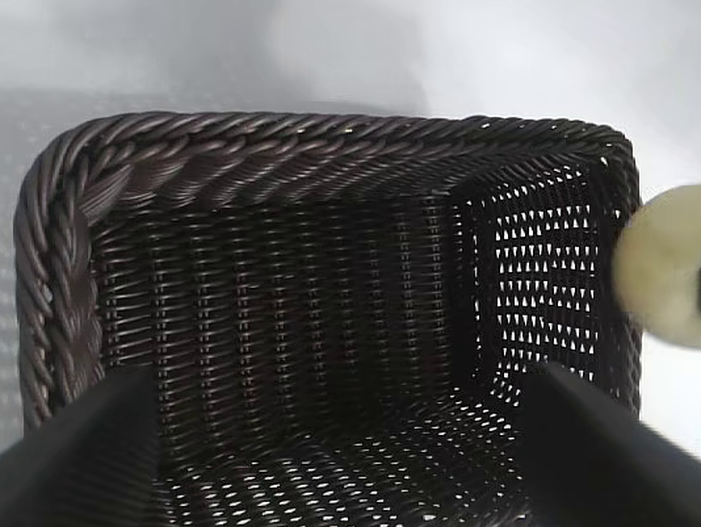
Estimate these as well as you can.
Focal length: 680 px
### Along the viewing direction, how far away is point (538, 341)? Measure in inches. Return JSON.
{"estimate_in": 14.2}

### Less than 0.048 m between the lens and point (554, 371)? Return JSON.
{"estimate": false}

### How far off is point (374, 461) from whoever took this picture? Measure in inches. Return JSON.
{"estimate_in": 12.8}

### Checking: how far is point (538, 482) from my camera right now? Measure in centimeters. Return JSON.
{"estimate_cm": 12.1}

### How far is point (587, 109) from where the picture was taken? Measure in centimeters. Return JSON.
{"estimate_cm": 45.8}

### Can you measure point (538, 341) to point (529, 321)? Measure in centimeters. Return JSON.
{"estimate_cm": 1.1}

